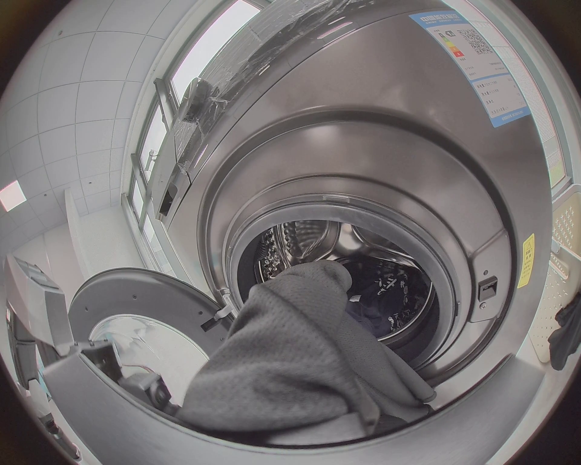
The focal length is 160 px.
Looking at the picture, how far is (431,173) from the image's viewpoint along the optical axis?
0.293ft

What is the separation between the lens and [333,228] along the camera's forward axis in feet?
1.42

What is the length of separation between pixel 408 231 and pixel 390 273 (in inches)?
16.43

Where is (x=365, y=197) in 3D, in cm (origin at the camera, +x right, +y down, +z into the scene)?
(6.0, -2.8, 12.0)

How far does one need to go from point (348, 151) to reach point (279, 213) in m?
0.09

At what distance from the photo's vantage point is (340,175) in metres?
0.12

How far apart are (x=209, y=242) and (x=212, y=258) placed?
3.4cm

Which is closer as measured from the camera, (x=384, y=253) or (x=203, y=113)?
(x=203, y=113)

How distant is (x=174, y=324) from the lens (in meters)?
0.22

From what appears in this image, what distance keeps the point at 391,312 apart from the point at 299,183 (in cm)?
42.9

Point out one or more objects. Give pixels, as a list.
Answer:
- garment [291, 357]

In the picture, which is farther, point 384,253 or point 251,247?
point 384,253

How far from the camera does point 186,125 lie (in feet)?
0.55

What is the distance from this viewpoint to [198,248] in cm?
26.5

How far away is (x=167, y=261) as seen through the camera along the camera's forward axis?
2.13 meters

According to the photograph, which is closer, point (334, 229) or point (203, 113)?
point (203, 113)

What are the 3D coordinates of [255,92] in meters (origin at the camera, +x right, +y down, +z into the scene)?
(-0.033, -0.130, 0.115)

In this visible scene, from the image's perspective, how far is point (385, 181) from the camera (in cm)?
10.9
